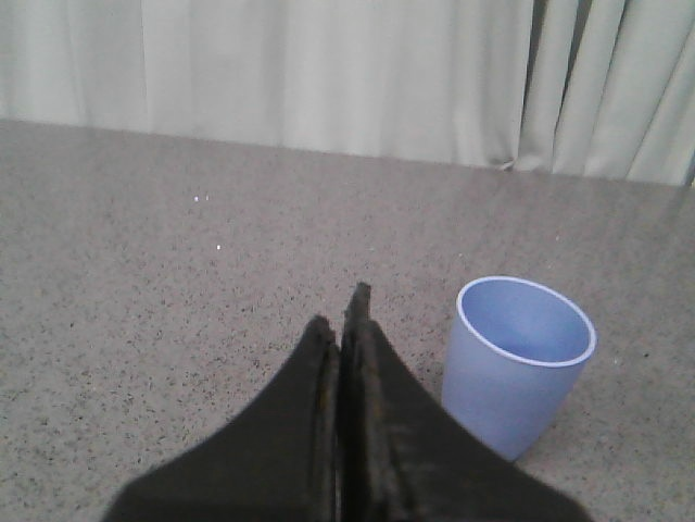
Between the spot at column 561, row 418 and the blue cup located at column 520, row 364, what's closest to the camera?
blue cup located at column 520, row 364

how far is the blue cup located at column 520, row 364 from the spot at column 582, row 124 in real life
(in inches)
23.0

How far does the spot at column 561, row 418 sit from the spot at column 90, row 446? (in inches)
12.5

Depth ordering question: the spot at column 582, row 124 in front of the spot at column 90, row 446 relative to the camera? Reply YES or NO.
NO

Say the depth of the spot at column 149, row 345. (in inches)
15.8

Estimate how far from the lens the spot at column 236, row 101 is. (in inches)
28.5

